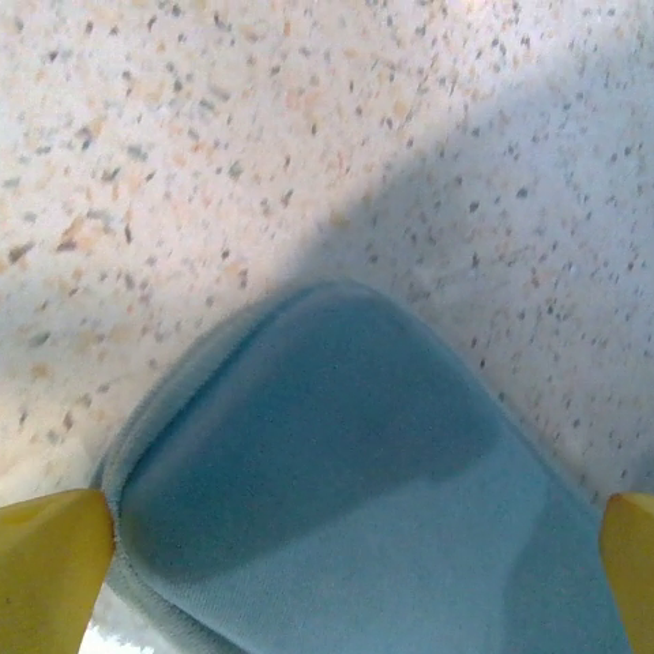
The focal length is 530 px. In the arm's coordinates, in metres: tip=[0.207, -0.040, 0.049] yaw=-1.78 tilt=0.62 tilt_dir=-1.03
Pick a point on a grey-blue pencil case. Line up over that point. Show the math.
Grey-blue pencil case: pixel (357, 506)
Where the gripper would land: (279, 460)
Offset right in the image ≈ 0.022 m
Offset up in the image ≈ -0.015 m
Image right, in the arm's axes = (cos(yaw), sin(yaw)) = (cos(-1.78), sin(-1.78)) = (-0.208, -0.978)
Image up, in the arm's axes = (-sin(yaw), cos(yaw)) = (0.978, -0.208)
Move = offset right × image right + offset up × image up = 0.022 × (-0.208, -0.978) + (-0.015) × (0.978, -0.208) = (-0.019, -0.018) m
Goal = tip + move = (0.207, -0.040) + (-0.019, -0.018) = (0.188, -0.058) m
Distance to move = √((-0.019)² + (-0.018)²) = 0.026 m
Lined up before moving (within 0.02 m)? 0.026 ≥ 0.02, so no
